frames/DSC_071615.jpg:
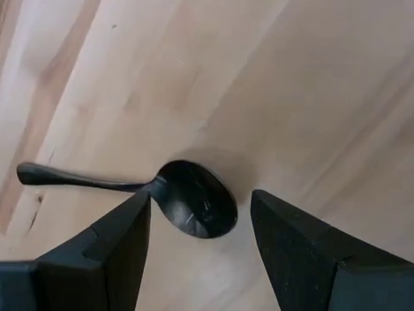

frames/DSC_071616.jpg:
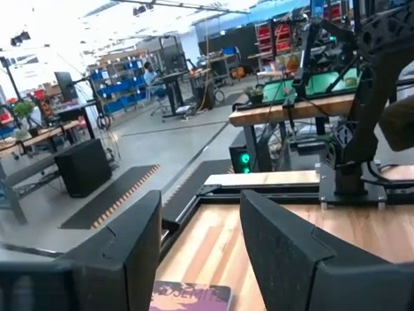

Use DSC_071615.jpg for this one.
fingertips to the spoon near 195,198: 31 mm
